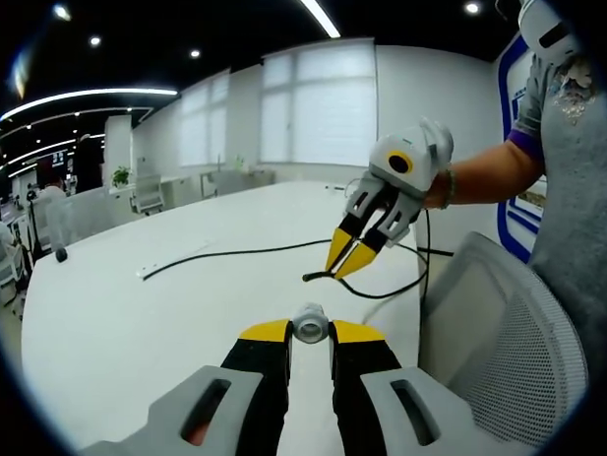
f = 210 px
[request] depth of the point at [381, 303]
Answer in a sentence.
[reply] In this image, the depth of the point at [381, 303] is roughly 14.0 in.
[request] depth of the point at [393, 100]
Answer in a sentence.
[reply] In this image, the depth of the point at [393, 100] is roughly 77.3 in.
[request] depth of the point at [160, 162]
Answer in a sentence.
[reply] In this image, the depth of the point at [160, 162] is roughly 175.2 in.
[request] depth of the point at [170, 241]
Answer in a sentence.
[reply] In this image, the depth of the point at [170, 241] is roughly 23.8 in.
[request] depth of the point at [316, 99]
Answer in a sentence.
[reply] In this image, the depth of the point at [316, 99] is roughly 94.4 in.
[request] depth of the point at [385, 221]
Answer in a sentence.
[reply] In this image, the depth of the point at [385, 221] is roughly 8.7 in.
